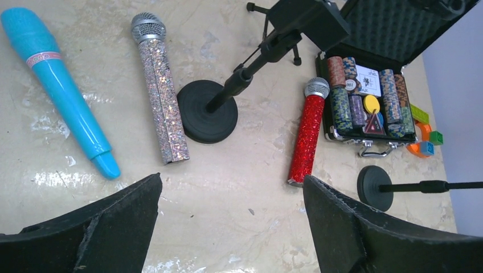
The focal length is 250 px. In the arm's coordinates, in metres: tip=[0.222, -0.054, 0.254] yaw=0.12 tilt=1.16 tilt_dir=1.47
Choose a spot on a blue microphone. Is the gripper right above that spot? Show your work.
Blue microphone: at (60, 94)
Where the gripper would land: (164, 194)
Error right in the picture ≈ -0.141 m
Error up in the picture ≈ 0.115 m
Picture right, in the arm's axes = (cos(yaw), sin(yaw)) = (cos(0.12), sin(0.12)) = (0.993, 0.120)
Picture up, in the arm's axes = (-sin(yaw), cos(yaw)) = (-0.120, 0.993)
Move = error right * picture right + error up * picture up = -0.141 * (0.993, 0.120) + 0.115 * (-0.120, 0.993) = (-0.154, 0.097) m
Goal = tip + move = (0.222, -0.054) + (-0.154, 0.097) = (0.068, 0.043) m
Distance to move = sqrt((-0.154)^2 + 0.097^2) = 0.182 m
Lined up (within 0.02 m)? 0.182 >= 0.02, so no
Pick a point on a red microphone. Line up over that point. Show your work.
Red microphone: at (306, 140)
Where the gripper would land: (164, 194)
Error right in the picture ≈ 0.245 m
Error up in the picture ≈ 0.104 m
Picture right, in the arm's axes = (cos(yaw), sin(yaw)) = (cos(0.12), sin(0.12)) = (0.993, 0.120)
Picture up, in the arm's axes = (-sin(yaw), cos(yaw)) = (-0.120, 0.993)
Move = error right * picture right + error up * picture up = 0.245 * (0.993, 0.120) + 0.104 * (-0.120, 0.993) = (0.231, 0.133) m
Goal = tip + move = (0.222, -0.054) + (0.231, 0.133) = (0.453, 0.079) m
Distance to move = sqrt(0.231^2 + 0.133^2) = 0.267 m
Lined up already (within 0.02 m)? 0.267 >= 0.02, so no
